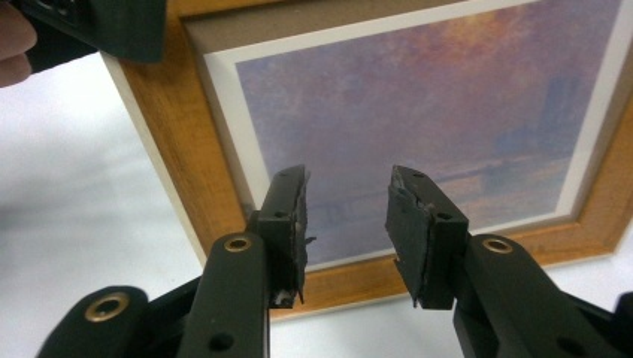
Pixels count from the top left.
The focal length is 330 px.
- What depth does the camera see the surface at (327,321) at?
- Its depth is about 20.5 cm.
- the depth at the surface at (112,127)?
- That's 34.2 cm.
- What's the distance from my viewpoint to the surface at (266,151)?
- Roughly 14.6 cm from the viewpoint.
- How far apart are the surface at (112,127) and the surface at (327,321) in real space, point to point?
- Around 29.9 cm.
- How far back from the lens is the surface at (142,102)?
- The surface at (142,102) sits about 11.9 cm away.
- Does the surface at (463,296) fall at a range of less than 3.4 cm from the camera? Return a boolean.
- False
